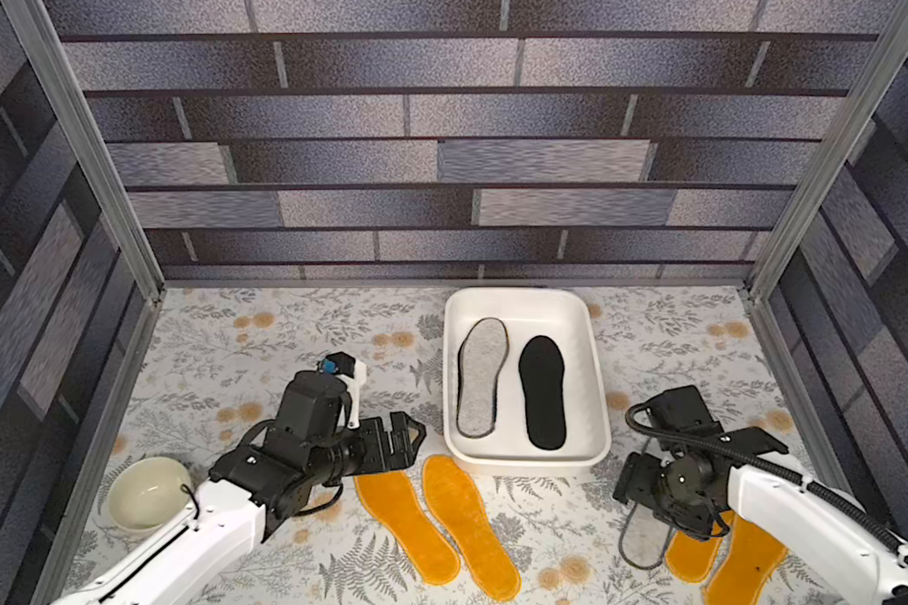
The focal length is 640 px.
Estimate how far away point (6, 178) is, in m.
0.84
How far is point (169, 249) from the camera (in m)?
1.21
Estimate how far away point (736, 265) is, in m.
1.25
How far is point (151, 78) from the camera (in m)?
0.95
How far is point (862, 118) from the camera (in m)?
0.98
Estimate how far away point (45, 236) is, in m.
0.93
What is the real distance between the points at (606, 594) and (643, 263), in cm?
64.7
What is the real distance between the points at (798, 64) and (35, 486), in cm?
127.6
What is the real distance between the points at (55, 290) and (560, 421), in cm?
80.7
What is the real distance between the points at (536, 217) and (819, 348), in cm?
54.2
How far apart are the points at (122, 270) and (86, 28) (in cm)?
43.2
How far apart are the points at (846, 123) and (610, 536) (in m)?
0.73
